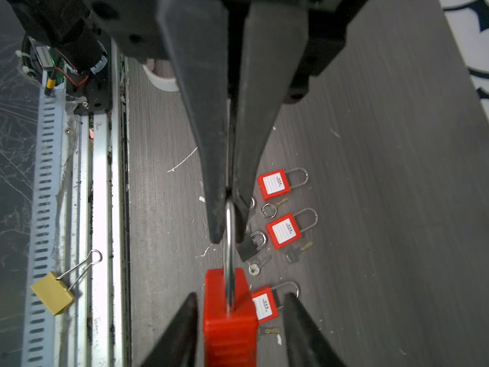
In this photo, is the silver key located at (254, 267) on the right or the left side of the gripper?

Right.

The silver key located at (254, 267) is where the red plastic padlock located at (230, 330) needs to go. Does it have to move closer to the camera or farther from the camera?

Farther.

